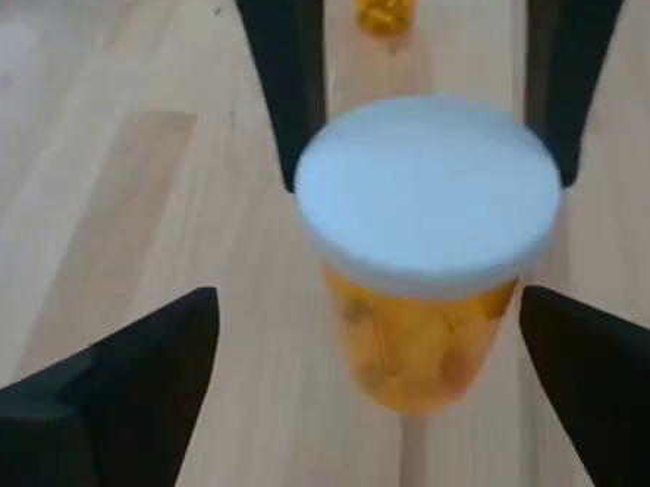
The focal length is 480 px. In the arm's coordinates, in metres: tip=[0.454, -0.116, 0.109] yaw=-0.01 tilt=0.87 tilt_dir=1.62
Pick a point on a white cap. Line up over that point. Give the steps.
White cap: at (427, 192)
Spot straight below the gripper: (373, 309)
Offset right in the image ≈ 0.009 m
Offset up in the image ≈ 0.005 m
Image right, in the arm's axes = (cos(yaw), sin(yaw)) = (cos(-0.01), sin(-0.01)) = (1.000, -0.010)
Image up, in the arm's axes = (-sin(yaw), cos(yaw)) = (0.010, 1.000)
Move = offset right · image right + offset up · image up = 0.009 · (1.000, -0.010) + 0.005 · (0.010, 1.000) = (0.009, 0.005) m
Target = tip + move = (0.454, -0.116) + (0.009, 0.005) = (0.463, -0.111) m
Length of the move = √(0.009² + 0.005²) = 0.010 m
Lined up already (within 0.02 m)? 0.010 < 0.02, so yes
